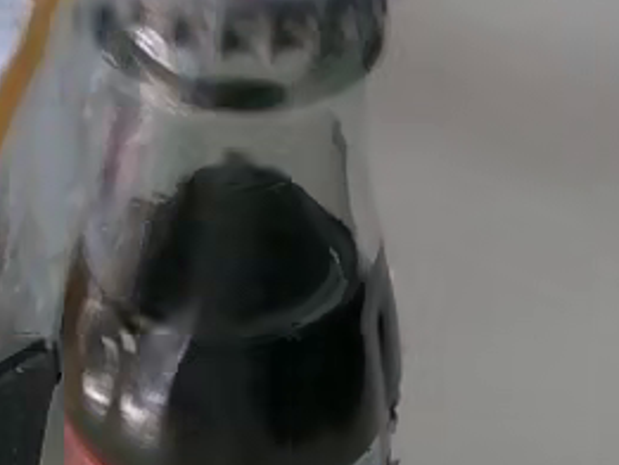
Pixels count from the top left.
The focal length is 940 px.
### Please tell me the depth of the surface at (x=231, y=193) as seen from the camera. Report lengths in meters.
0.105

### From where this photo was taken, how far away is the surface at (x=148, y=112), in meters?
0.099

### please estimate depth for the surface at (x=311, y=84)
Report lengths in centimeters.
9.6

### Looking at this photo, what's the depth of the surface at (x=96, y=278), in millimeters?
118

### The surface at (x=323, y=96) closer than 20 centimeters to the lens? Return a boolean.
true

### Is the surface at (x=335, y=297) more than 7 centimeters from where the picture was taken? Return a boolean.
true

